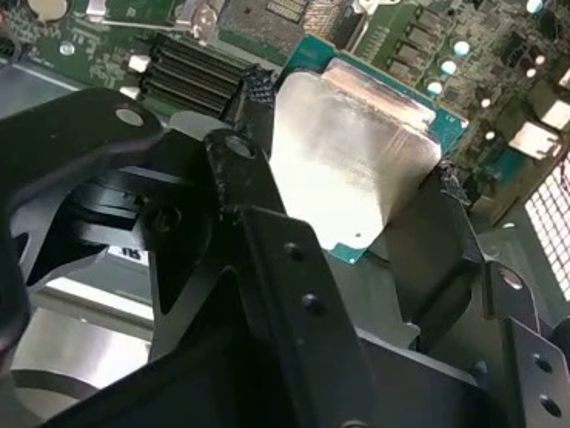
The nearer to the camera, of the spot at (509, 103) and the spot at (177, 224), is the spot at (177, 224).
Comparing the spot at (558, 130) with the spot at (148, 114), the object at greater depth is the spot at (558, 130).
In this photo, of the spot at (193, 250) and the spot at (347, 80), the more distant one is the spot at (347, 80).
The picture puts the spot at (105, 207) at a depth of 10.4 centimeters.
The spot at (148, 114) and the spot at (193, 250) sit about 2.5 centimeters from each other.
